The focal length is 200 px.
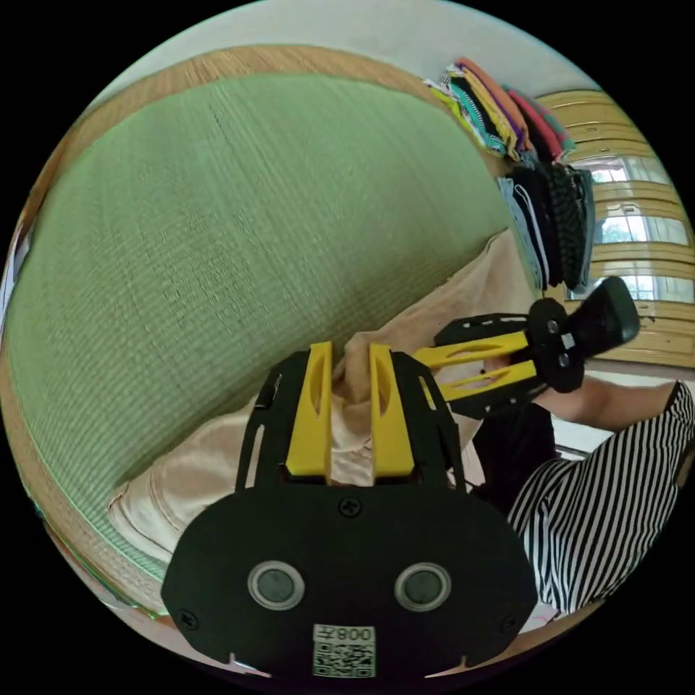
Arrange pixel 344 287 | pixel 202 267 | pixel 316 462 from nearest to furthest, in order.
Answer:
1. pixel 316 462
2. pixel 202 267
3. pixel 344 287

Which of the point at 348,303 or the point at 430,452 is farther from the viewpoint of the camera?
the point at 348,303

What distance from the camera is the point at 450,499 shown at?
46 millimetres

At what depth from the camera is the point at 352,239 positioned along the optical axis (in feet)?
0.576

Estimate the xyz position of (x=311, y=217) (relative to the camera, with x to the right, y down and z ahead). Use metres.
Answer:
(-0.035, -0.123, 0.156)

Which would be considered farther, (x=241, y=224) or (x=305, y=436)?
(x=241, y=224)

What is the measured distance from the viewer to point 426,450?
0.066 meters

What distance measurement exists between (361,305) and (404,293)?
0.183ft

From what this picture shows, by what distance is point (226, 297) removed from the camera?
132 millimetres

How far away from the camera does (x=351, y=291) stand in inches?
7.05

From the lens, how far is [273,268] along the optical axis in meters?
0.146

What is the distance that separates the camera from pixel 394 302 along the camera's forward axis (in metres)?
0.201

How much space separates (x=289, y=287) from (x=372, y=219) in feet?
0.382

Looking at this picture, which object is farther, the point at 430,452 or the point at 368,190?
the point at 368,190

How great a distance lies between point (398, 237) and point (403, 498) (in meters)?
0.231

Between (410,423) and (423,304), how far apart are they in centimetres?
15.6

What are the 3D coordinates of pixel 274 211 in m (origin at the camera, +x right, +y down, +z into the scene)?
(-0.065, -0.121, 0.140)

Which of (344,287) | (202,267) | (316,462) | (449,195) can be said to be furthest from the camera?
(449,195)

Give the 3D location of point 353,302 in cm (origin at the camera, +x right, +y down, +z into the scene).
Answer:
(0.3, -4.7, 18.1)

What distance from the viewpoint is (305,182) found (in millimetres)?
148

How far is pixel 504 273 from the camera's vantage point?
0.319 metres

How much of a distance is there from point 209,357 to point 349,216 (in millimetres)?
176

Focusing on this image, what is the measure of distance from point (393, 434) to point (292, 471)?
0.039 meters
